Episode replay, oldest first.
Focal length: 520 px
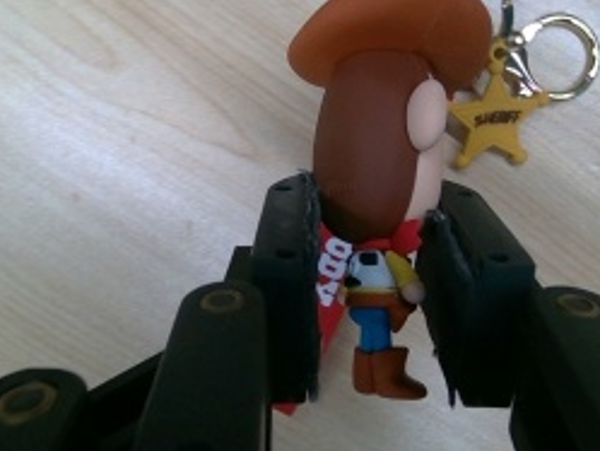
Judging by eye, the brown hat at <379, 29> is 4 in from the camera.
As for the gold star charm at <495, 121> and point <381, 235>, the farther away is the gold star charm at <495, 121>.
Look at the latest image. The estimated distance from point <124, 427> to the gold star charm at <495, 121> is 5 in.
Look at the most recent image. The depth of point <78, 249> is 6 in.
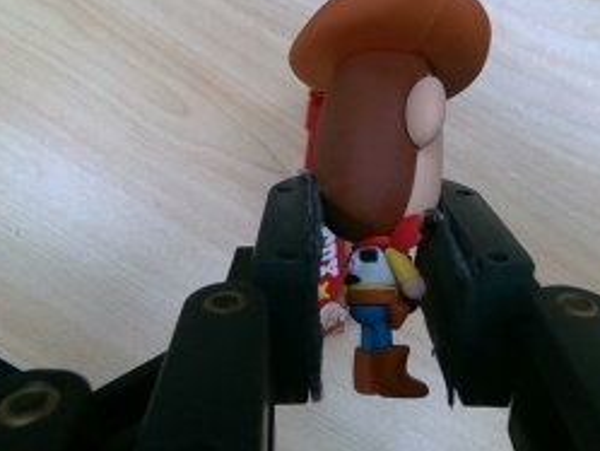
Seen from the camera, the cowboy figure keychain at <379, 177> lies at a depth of 4 in.
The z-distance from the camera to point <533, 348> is 3 in.
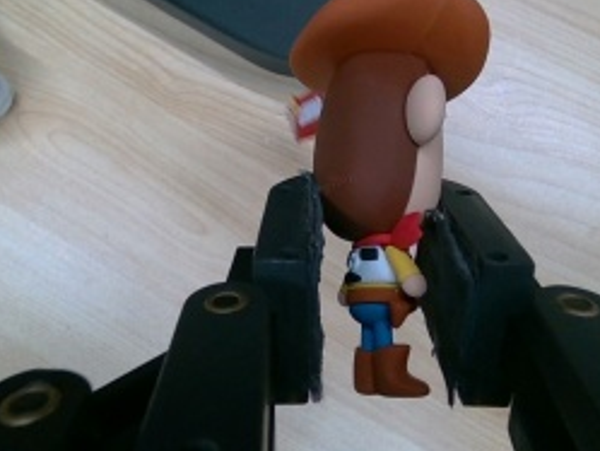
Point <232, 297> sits 3 in from the camera.
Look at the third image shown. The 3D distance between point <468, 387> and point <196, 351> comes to 2 in.
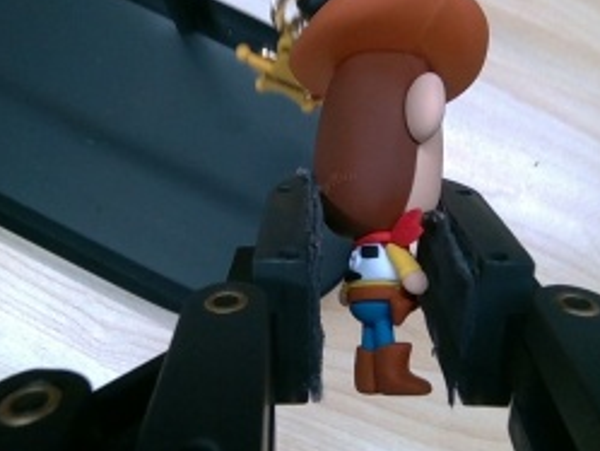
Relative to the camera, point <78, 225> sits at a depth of 12 in.
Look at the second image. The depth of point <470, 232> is 3 in.
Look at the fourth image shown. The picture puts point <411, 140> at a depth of 4 in.
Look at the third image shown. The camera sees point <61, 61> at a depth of 12 in.
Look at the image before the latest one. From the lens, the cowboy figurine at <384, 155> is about 4 in away.
